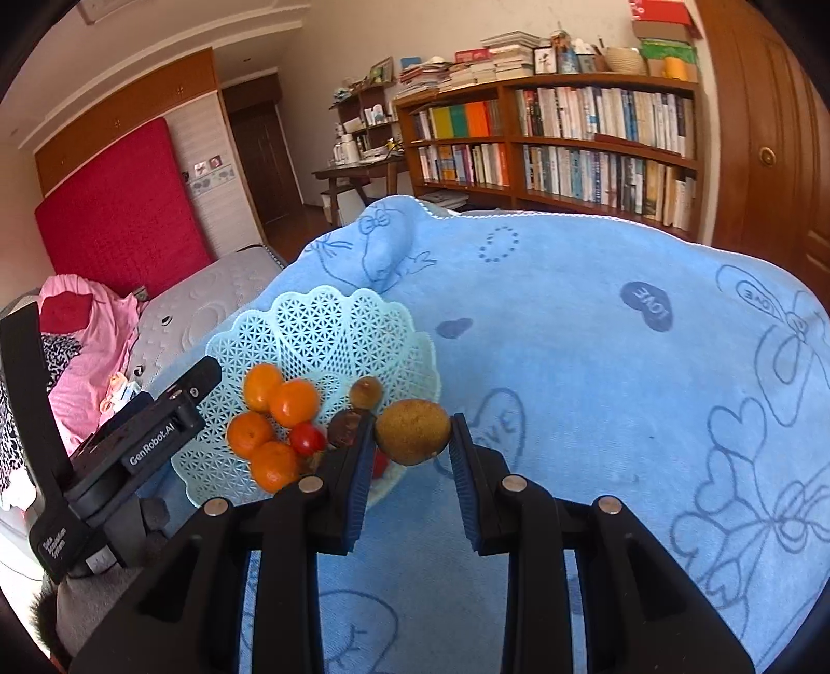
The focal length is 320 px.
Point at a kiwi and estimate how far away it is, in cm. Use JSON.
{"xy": [413, 429], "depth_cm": 11.2}
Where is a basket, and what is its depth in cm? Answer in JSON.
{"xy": [327, 338], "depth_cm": 29.1}
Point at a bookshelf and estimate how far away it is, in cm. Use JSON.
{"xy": [514, 195], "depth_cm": 129.2}
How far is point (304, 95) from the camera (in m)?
2.968
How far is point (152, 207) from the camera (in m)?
2.107
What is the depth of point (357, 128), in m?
2.136
